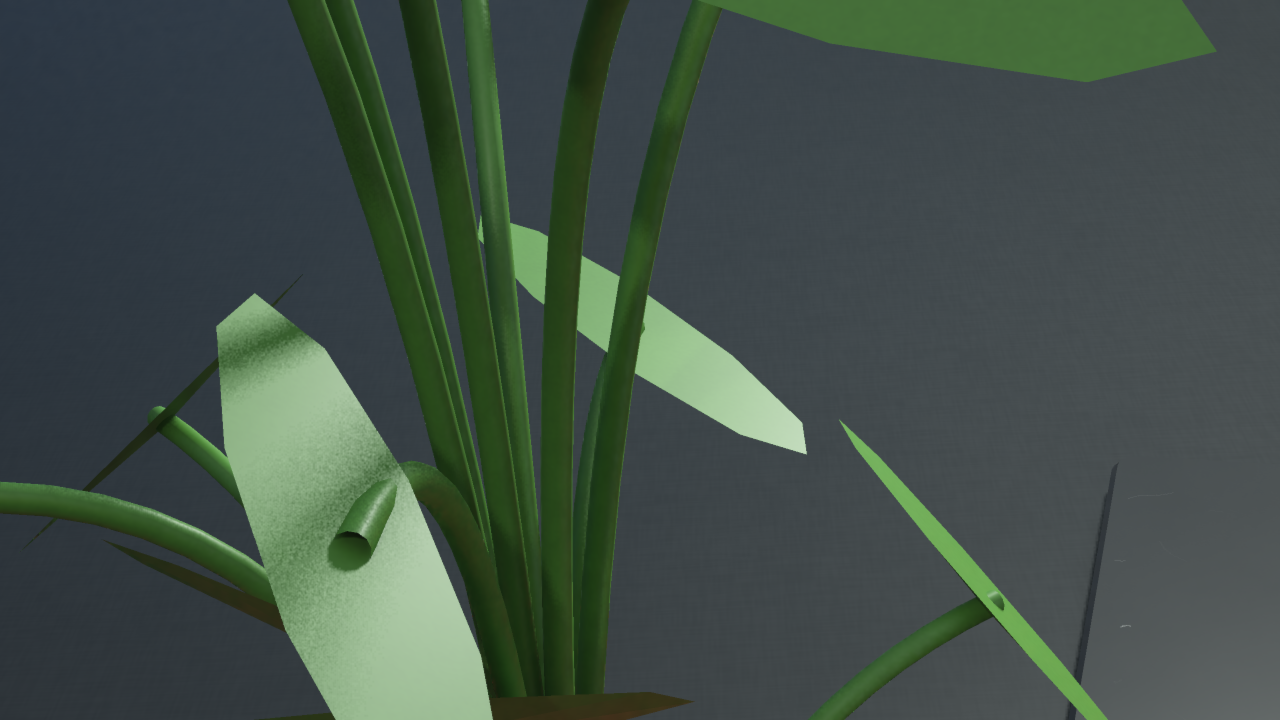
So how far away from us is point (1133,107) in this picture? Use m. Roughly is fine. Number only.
1.20
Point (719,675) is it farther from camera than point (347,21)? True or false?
true
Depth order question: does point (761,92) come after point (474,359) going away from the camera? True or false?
true
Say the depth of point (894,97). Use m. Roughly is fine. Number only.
1.24
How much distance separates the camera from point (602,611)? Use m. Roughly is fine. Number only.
0.33
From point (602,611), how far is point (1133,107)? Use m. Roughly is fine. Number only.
0.92
